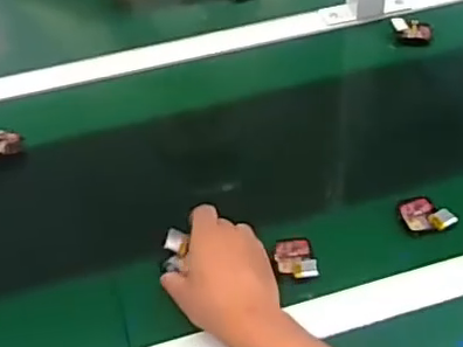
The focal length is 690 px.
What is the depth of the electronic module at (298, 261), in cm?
65.6
